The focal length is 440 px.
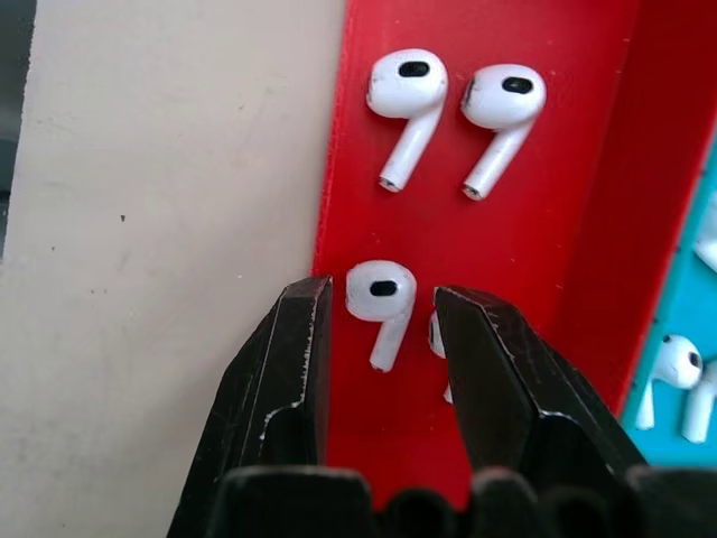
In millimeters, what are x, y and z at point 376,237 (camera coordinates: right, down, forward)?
(6, -8, 115)

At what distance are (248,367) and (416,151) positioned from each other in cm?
6.4

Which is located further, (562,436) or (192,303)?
(192,303)

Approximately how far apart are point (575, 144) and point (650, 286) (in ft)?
0.136

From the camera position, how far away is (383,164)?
0.111 metres

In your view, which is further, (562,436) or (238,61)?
(238,61)

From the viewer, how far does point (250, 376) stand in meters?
0.067

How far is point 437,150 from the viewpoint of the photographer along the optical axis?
111mm

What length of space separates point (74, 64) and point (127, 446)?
10.2 centimetres

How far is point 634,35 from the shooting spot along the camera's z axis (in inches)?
4.23

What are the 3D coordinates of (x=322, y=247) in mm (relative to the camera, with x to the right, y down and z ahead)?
(-8, -5, 115)

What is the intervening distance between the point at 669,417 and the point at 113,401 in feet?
0.544

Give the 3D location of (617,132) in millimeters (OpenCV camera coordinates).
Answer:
(66, -33, 109)

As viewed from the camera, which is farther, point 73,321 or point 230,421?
point 73,321

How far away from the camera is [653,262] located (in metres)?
0.094

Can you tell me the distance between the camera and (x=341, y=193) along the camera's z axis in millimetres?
112

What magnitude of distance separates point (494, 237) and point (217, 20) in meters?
0.087

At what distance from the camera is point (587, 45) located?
108 millimetres

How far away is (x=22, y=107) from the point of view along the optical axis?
10.5 centimetres

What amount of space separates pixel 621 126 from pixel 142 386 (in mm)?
143

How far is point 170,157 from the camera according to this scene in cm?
11.0
